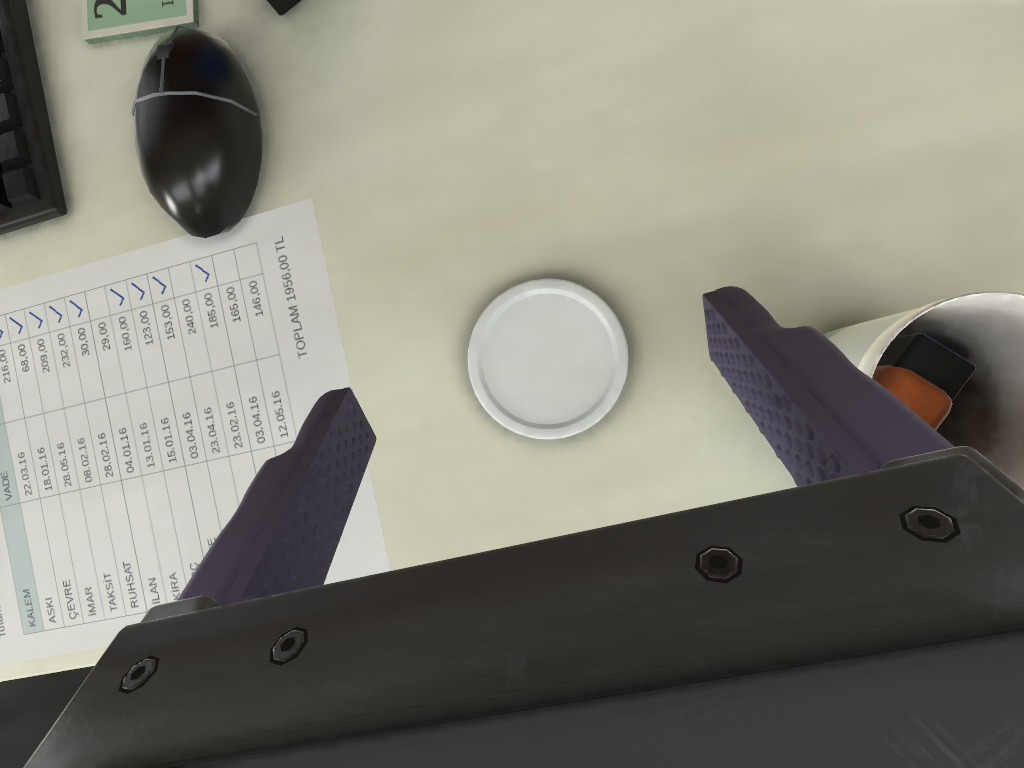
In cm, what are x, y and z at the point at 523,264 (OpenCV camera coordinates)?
(0.6, -5.9, 26.2)

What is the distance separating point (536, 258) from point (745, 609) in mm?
226

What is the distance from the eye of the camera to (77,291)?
0.979 feet

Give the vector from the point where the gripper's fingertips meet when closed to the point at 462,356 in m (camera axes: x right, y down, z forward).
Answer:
(-0.029, -0.010, 0.114)

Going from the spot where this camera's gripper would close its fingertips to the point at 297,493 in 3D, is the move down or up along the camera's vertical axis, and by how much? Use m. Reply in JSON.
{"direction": "down", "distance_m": 0.028}

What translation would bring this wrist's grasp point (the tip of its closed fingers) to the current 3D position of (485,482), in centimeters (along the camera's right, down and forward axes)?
(-1.7, 5.3, 11.2)

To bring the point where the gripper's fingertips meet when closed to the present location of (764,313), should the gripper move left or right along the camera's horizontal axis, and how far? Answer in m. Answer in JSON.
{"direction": "right", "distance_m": 0.054}

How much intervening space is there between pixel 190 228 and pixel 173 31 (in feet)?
0.314

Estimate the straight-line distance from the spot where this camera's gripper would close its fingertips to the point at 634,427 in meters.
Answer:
0.118

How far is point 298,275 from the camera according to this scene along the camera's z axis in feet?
0.916

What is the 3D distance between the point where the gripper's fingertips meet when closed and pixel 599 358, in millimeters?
104

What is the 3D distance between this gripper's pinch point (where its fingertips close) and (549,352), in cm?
10.2

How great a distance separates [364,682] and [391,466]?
22.0 centimetres

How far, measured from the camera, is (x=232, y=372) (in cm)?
28.5

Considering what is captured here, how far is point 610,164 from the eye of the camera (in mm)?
256

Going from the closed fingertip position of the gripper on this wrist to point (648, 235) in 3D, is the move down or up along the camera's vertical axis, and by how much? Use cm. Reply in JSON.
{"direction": "up", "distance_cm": 6.7}

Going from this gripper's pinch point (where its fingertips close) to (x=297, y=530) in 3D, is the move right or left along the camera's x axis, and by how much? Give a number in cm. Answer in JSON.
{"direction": "left", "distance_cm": 4.9}

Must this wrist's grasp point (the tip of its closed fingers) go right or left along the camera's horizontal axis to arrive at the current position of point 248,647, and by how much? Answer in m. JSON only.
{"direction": "left", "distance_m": 0.036}

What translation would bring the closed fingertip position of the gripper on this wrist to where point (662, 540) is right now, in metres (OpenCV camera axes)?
(0.013, 0.021, -0.092)

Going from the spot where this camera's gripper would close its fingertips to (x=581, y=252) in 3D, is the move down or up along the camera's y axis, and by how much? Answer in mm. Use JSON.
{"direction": "up", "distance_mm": 60}
